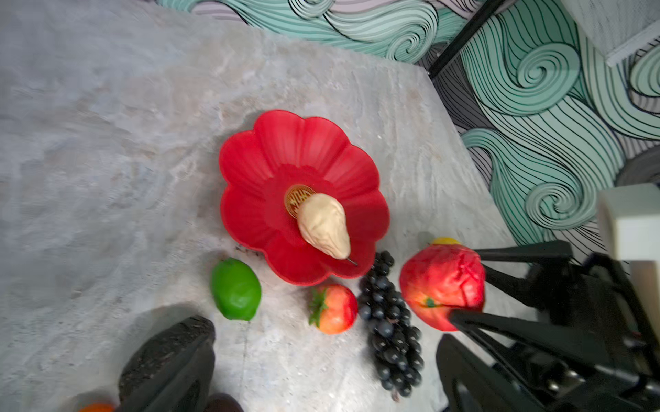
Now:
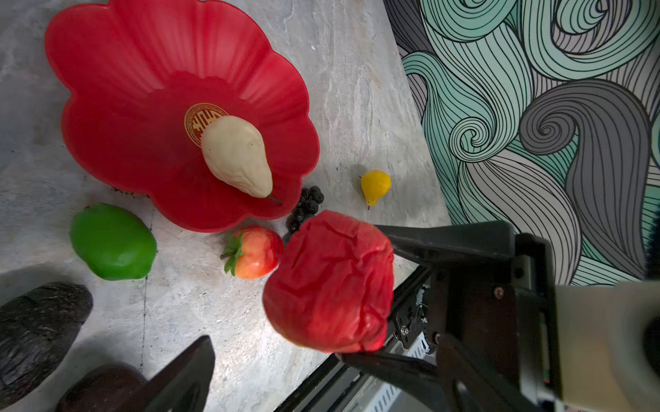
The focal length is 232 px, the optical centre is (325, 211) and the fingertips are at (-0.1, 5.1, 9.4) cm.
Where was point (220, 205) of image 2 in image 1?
[309, 264]
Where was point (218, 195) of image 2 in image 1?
[307, 256]
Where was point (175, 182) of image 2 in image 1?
[279, 244]
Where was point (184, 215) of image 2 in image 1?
[284, 270]
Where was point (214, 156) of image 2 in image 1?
[307, 223]
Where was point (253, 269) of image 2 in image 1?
[334, 324]
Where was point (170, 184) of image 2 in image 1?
[275, 245]
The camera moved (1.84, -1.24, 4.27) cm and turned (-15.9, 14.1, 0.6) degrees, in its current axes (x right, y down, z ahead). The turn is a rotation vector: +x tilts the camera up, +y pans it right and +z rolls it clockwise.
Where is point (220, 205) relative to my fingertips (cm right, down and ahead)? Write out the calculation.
In image 1: (309, 264)
Lens distortion: small
With the camera's turn undone = (309, 264) rotated by (15.9, -14.1, -0.6) degrees = (250, 200)
Disparity in x = 250 - 220 = 30 px
Pixels from centre = 250 - 325 = -75 px
Depth = (focal length * move right - pixels from centre * move ahead) / disparity = (232 * 1.84 - (-75) * 4.27) / 30 = (426.88 - (-320.25)) / 30 = 747.13 / 30 = 24.9 cm
Right of the camera = (x - centre x) * depth / focal length = (220 - 325) * 24.9 / 232 = -11.3 cm
Down from the camera = (y - centre y) * depth / focal length = (205 - 211) * 24.9 / 232 = -0.6 cm
Offset = (right, down, depth) - fingertips = (-11.3, -0.6, 24.9) - (-0.1, 5.1, 9.4) = (-11.2, -5.7, 15.5) cm
Between the fingers? no
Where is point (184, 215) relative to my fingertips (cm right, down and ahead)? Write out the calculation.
In image 1: (284, 270)
Lens distortion: small
With the camera's turn undone = (284, 270) rotated by (15.9, -14.1, -0.6) degrees = (224, 207)
Disparity in x = 224 - 184 = 40 px
Pixels from centre = 224 - 325 = -101 px
Depth = (focal length * move right - pixels from centre * move ahead) / disparity = (232 * 1.84 - (-101) * 4.27) / 40 = (426.88 - (-431.27)) / 40 = 858.15 / 40 = 21.5 cm
Right of the camera = (x - centre x) * depth / focal length = (184 - 325) * 21.5 / 232 = -13.1 cm
Down from the camera = (y - centre y) * depth / focal length = (215 - 211) * 21.5 / 232 = 0.4 cm
Offset = (right, down, depth) - fingertips = (-13.1, 0.4, 21.5) - (-0.1, 5.1, 9.4) = (-13.0, -4.7, 12.1) cm
Between the fingers? no
